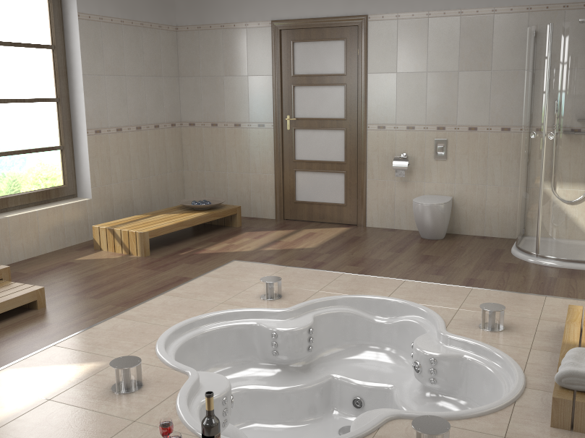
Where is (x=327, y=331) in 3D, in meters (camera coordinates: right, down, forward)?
(0.24, 0.76, 4.34)

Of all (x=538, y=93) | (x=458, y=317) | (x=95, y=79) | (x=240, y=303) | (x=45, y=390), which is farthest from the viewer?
(x=95, y=79)

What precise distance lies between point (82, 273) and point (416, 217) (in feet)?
9.82

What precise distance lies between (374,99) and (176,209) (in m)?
2.31

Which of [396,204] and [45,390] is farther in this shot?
[396,204]

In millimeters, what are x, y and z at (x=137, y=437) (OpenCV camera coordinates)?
(-647, 912, 2697)

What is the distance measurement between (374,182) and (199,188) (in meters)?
2.16

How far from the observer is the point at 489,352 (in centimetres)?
347

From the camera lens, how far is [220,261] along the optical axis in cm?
544

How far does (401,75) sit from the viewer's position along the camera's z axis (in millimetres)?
6247

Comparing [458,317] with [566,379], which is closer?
[566,379]

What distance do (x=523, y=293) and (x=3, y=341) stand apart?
11.0 ft

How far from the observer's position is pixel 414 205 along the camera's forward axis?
596 cm

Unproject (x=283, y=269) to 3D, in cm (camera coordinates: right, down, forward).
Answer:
(-7, 41, 515)

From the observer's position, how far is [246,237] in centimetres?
631

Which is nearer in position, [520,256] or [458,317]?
[458,317]

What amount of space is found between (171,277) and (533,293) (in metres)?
2.67

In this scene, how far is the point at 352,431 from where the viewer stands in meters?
2.67

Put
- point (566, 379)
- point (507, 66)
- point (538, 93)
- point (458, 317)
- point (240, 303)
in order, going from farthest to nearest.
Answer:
point (507, 66)
point (538, 93)
point (240, 303)
point (458, 317)
point (566, 379)

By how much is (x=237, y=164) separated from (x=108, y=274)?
253 centimetres

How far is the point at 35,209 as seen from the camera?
18.7 feet

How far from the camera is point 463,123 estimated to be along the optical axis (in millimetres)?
6069

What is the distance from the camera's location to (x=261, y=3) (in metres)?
6.77
